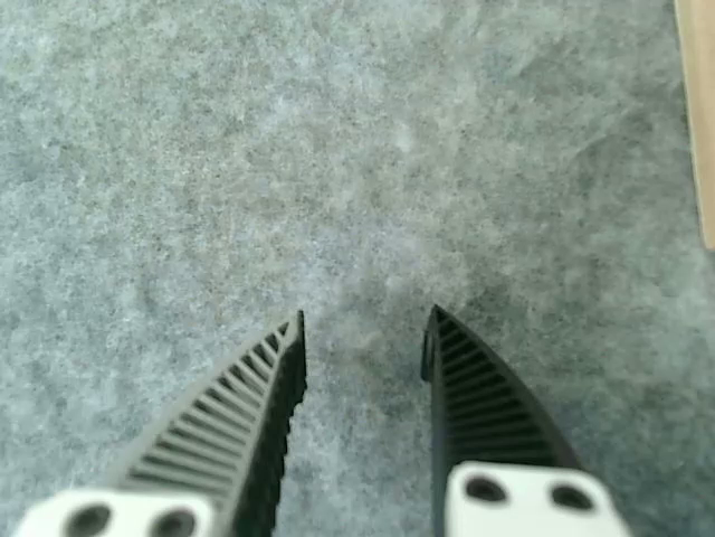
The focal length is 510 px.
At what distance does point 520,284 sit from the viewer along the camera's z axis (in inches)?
5.04

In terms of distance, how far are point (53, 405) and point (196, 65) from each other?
0.340 ft

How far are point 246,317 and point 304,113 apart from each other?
0.192ft

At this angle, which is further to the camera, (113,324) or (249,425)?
(113,324)

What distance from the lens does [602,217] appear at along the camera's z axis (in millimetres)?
127

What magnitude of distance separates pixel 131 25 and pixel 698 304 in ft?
0.562

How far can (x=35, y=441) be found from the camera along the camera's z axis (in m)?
0.140

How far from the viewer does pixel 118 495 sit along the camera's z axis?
72mm

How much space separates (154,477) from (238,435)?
14 mm

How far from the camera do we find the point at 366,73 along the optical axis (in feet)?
0.462

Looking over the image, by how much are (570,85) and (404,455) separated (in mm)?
104

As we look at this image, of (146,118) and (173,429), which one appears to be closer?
(173,429)

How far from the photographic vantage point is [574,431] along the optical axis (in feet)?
0.399

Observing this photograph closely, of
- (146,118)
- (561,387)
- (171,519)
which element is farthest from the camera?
(146,118)

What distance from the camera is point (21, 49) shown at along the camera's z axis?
0.155m

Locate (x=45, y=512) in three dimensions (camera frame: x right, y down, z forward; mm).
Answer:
(-41, 34, 69)

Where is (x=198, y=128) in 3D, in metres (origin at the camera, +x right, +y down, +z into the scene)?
(-0.042, -0.038, 0.146)

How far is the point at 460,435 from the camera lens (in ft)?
0.283

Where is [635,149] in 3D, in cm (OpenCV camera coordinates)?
(7.3, -2.8, 12.9)

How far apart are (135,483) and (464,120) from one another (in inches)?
4.39

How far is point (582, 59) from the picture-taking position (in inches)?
5.24

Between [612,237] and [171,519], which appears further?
[612,237]

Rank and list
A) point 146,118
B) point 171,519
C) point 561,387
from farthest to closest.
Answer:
point 146,118, point 561,387, point 171,519
